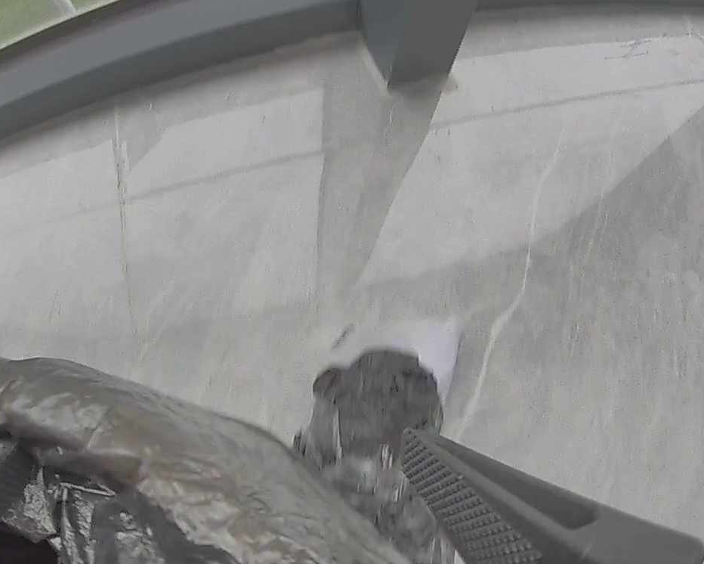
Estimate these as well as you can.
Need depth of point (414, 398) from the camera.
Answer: 22.6 cm
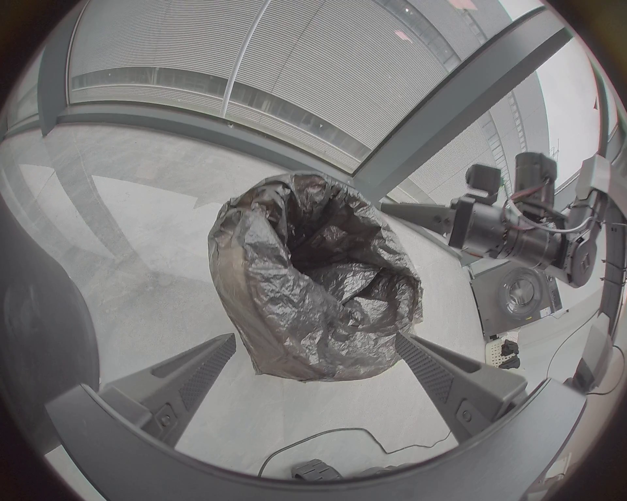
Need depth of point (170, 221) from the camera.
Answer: 30.1 cm
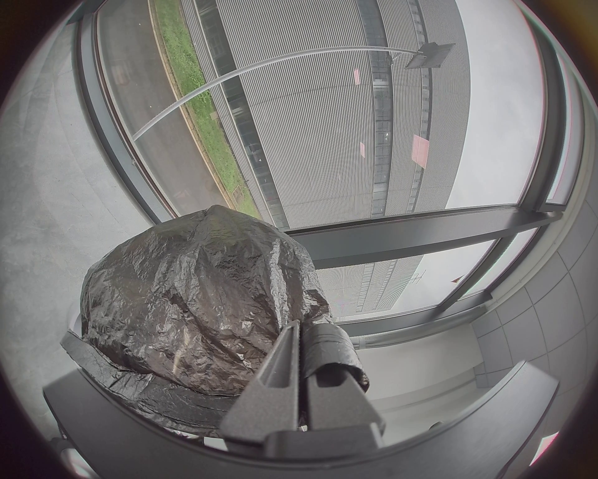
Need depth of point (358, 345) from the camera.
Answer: 174.8 cm
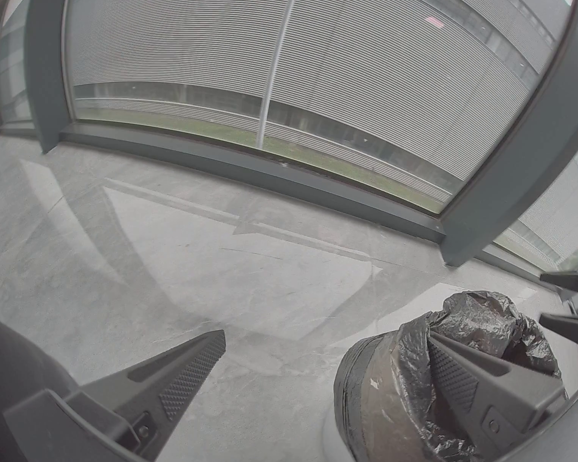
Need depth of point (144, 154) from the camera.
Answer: 46.1 cm
